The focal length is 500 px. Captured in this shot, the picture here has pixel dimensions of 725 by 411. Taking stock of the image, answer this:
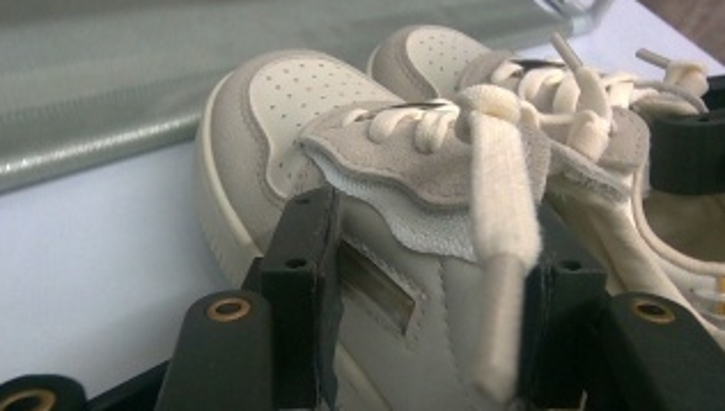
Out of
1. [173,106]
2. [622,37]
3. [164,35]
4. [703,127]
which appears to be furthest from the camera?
[622,37]

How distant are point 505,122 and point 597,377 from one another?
4.6 centimetres

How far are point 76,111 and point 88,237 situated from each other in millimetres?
51

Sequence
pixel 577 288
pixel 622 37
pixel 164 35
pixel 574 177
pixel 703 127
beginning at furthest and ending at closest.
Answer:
pixel 622 37 > pixel 164 35 > pixel 703 127 > pixel 574 177 > pixel 577 288

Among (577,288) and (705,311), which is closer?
(577,288)

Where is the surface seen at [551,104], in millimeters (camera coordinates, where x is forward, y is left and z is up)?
(142, -54, 29)

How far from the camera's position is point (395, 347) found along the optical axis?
92mm

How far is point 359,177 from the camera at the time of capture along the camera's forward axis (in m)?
0.099

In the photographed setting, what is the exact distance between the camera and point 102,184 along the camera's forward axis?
162mm

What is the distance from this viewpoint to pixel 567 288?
0.072 meters

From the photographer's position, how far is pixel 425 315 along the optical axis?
87mm

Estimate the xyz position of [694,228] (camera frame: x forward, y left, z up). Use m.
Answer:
(0.138, -0.093, -0.006)

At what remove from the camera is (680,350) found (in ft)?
0.201

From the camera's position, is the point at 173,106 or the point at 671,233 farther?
the point at 173,106

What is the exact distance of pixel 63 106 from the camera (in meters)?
0.171

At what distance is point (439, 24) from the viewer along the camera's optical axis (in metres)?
0.282

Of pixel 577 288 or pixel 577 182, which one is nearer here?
pixel 577 288

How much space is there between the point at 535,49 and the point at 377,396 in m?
0.269

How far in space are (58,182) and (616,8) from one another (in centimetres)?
39.6

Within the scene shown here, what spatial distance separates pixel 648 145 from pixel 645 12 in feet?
1.152

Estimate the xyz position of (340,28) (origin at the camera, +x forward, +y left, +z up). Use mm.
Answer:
(251, 11, 89)

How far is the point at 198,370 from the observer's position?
0.059 m

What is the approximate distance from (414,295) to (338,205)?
25mm
